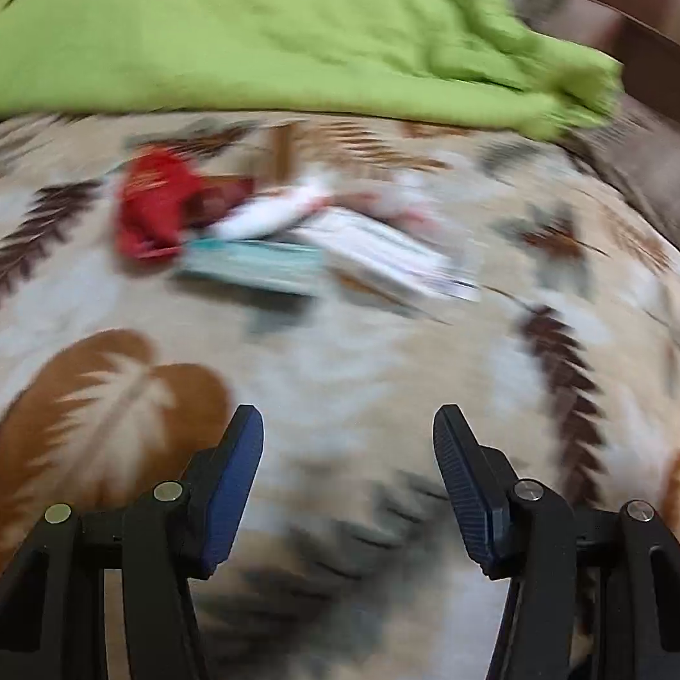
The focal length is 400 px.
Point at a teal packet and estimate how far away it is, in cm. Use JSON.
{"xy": [256, 267], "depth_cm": 20.5}
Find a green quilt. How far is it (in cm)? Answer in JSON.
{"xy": [223, 8], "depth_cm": 38.3}
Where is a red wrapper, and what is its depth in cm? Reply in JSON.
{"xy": [153, 200], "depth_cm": 21.3}
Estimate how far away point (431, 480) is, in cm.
17.0
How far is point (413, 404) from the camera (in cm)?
19.9
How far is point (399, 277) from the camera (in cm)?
24.8
